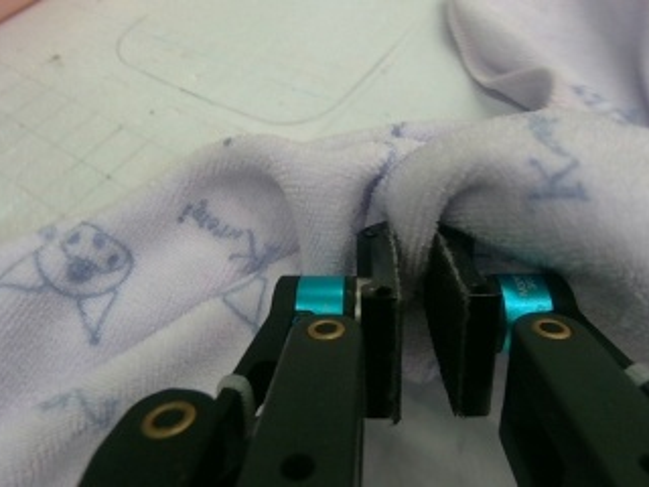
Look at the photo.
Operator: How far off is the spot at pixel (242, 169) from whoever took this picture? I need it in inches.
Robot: 5.3 inches
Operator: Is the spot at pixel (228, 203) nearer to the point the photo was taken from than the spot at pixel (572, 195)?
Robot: no
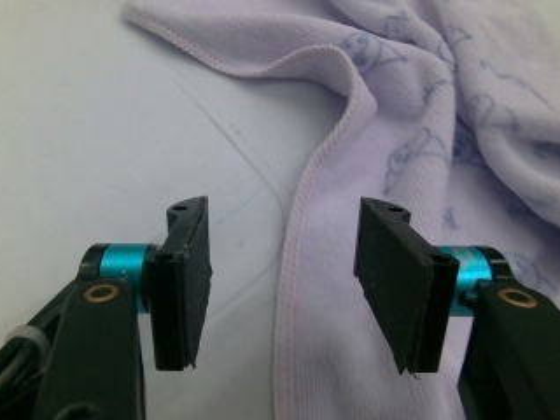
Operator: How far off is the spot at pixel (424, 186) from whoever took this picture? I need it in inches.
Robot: 5.4 inches
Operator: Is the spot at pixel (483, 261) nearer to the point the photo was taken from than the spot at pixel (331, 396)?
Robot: yes
